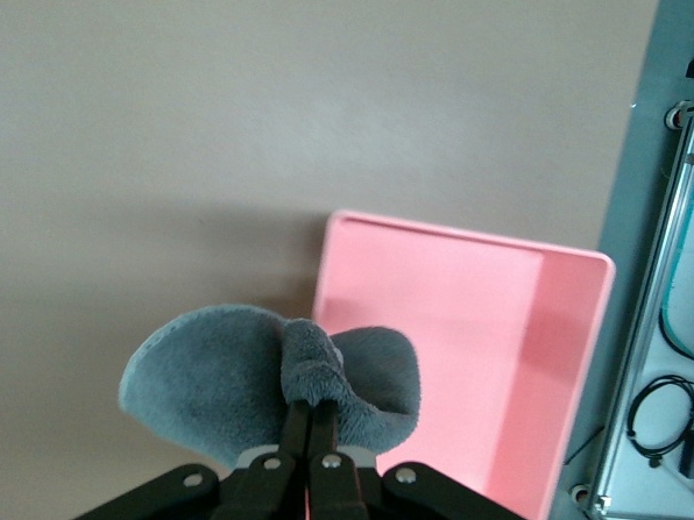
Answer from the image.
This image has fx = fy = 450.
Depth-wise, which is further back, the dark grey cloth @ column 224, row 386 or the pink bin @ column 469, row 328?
the pink bin

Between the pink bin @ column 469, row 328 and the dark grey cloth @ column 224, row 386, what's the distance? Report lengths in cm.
35.6cm

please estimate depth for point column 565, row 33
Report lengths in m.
0.439m

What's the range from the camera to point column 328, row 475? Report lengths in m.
0.111m

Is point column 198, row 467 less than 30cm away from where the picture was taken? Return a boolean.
true

